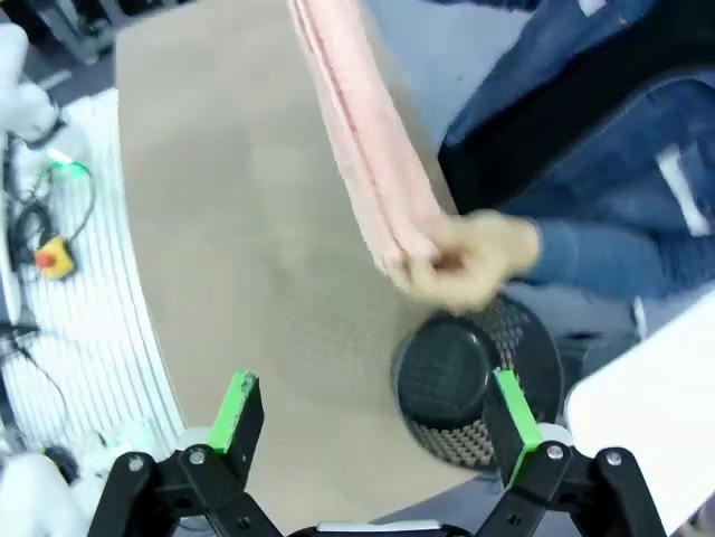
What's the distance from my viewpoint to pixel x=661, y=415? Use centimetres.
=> 73.5
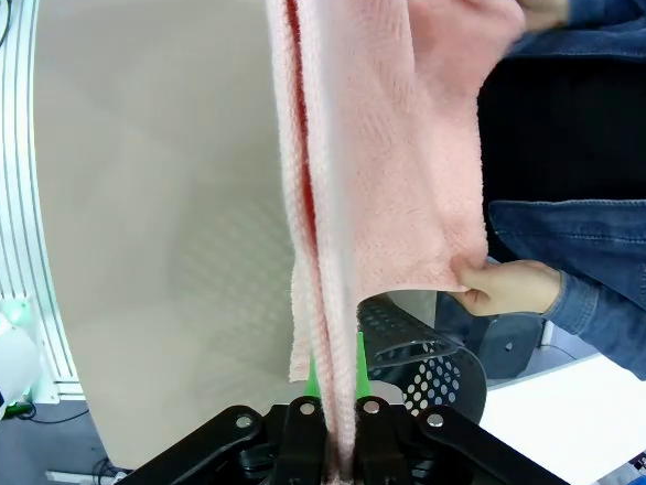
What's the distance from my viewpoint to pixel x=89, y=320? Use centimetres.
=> 52.1
